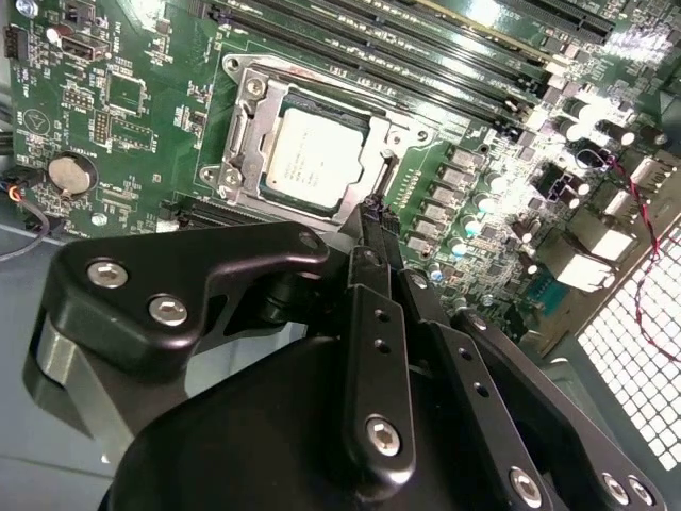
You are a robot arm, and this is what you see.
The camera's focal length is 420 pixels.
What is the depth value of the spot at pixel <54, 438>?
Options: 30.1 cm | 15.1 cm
15.1 cm
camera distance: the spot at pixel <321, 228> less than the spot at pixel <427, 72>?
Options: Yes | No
No
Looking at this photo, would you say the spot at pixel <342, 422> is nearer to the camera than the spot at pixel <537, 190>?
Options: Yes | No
Yes
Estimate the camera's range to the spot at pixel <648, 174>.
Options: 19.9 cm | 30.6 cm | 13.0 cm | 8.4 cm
19.9 cm
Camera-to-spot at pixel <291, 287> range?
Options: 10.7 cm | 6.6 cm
10.7 cm
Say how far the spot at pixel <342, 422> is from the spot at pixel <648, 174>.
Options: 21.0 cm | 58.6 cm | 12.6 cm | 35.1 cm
21.0 cm
